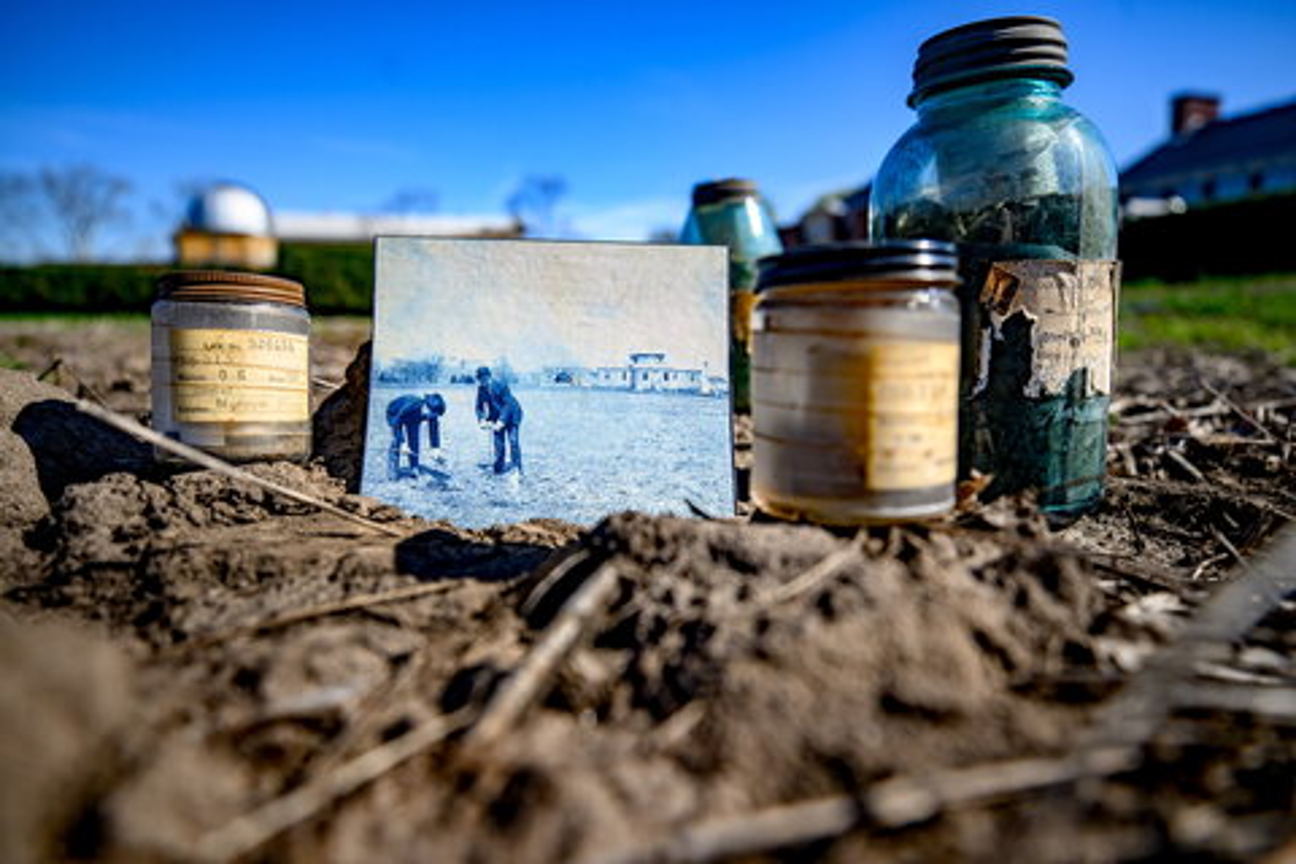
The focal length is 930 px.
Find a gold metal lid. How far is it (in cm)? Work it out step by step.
Position in the image: (228, 287)
Edges: (157, 284), (303, 290)
Size in pixels = sqrt((303 - 157)^2 + (290 - 284)^2) = 146 px
Real size: about 6.7 cm
Distance from the camera = focal length * real size / size in pixels = 930 * 6.7 / 146 = 42.7 cm
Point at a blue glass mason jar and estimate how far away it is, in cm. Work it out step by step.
Position in the image: (1016, 249)
Edges: (978, 22), (1059, 519)
Size in pixels = sqrt((1059 - 978)^2 + (519 - 22)^2) = 504 px
Real size: about 21.8 cm
Distance from the camera = focal length * real size / size in pixels = 930 * 21.8 / 504 = 40.2 cm
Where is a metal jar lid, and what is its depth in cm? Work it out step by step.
Position in the image: (865, 265)
Edges: (762, 268), (957, 260)
Size in pixels = sqrt((957 - 762)^2 + (268 - 260)^2) = 195 px
Real size: about 6.6 cm
Distance from the camera = focal length * real size / size in pixels = 930 * 6.6 / 195 = 31.5 cm
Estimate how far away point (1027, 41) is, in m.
0.398
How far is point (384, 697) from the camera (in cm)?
27.0
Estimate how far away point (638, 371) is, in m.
0.462
